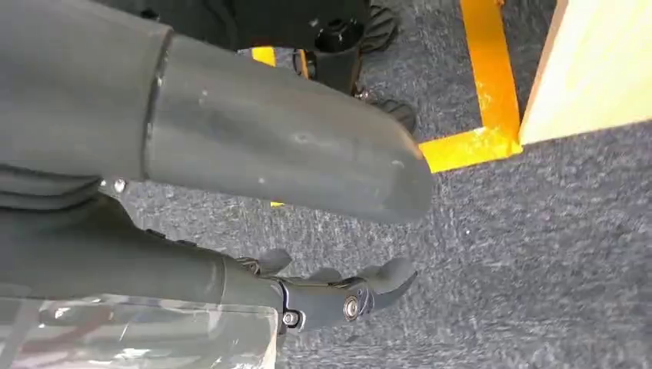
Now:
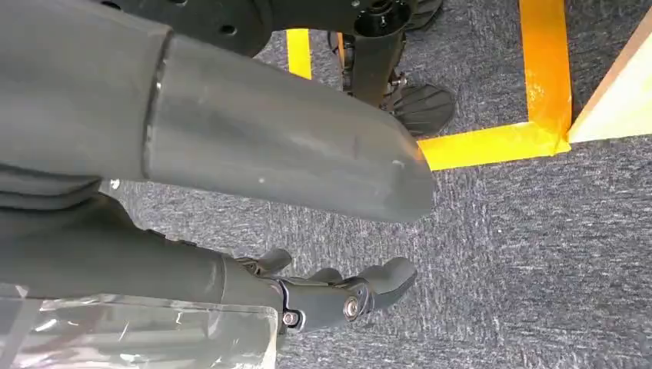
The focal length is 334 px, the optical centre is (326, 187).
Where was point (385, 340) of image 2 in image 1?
[369, 352]
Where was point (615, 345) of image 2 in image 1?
[582, 330]
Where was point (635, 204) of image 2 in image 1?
[583, 196]
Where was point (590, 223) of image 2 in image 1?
[547, 217]
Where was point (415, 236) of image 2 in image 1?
[390, 244]
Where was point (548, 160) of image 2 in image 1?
[504, 161]
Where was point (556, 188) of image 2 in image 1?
[514, 187]
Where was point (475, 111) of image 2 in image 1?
[435, 122]
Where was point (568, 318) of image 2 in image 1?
[538, 309]
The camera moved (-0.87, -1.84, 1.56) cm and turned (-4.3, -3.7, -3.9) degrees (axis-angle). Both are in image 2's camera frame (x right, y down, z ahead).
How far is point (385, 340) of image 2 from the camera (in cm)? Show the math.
Match in image 1: (369, 352)
Lens distortion: small
With the camera's turn undone = (369, 352) rotated by (4.3, 3.7, 3.9) degrees = (379, 326)
Shift in y = 326 - 340 = -14 px
Pixels from centre = 326 - 187 = 139 px
Depth = (focal length · move down - pixels from centre · move ahead) / shift = (334 · (-1.84) - 139 · 1.56) / (-14) = (-614.56 - 216.84) / (-14) = -831.4 / (-14) = 59.4 cm
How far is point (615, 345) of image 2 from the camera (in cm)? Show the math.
Match in image 1: (582, 330)
Lens distortion: small
With the camera's turn undone = (582, 330) rotated by (4.3, 3.7, 3.9) degrees = (599, 326)
Shift in y = 326 - 345 = -19 px
Pixels from centre = 326 - 187 = 139 px
Depth = (focal length · move down - pixels from centre · move ahead) / shift = (334 · (-1.84) - 139 · 1.56) / (-19) = (-614.56 - 216.84) / (-19) = -831.4 / (-19) = 43.8 cm
